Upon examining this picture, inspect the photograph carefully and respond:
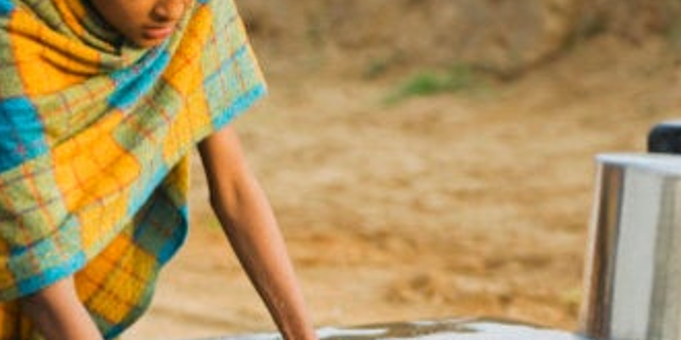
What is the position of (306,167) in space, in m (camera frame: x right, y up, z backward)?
(-0.19, 0.01, -9.74)

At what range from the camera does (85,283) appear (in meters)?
3.43

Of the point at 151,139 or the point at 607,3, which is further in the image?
the point at 607,3

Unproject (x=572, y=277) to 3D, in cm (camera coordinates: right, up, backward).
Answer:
(100, -46, -742)

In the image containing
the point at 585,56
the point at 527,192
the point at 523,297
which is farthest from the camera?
the point at 585,56

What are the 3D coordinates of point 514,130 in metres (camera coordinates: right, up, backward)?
(1.03, 0.23, -10.22)

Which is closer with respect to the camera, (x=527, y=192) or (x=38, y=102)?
(x=38, y=102)

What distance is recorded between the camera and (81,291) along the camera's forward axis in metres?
3.43

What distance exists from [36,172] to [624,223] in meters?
1.01

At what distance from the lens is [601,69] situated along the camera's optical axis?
10.8 meters

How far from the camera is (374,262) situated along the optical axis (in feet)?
25.6

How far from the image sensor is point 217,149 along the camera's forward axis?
3260mm

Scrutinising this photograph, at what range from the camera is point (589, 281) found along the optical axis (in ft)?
10.1

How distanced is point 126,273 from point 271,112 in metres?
7.66

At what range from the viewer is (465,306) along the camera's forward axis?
7.05 meters

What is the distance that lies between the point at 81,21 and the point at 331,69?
8915mm

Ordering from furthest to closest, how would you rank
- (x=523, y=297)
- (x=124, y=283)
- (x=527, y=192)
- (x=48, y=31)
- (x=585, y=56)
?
(x=585, y=56) → (x=527, y=192) → (x=523, y=297) → (x=124, y=283) → (x=48, y=31)

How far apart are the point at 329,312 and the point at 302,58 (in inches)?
207

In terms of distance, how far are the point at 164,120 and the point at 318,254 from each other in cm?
481

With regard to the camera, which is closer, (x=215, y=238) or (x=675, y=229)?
(x=675, y=229)

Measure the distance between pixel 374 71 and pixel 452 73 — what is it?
601 mm

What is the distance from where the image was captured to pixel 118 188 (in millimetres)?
3087

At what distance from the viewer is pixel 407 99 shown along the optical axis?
11.0m
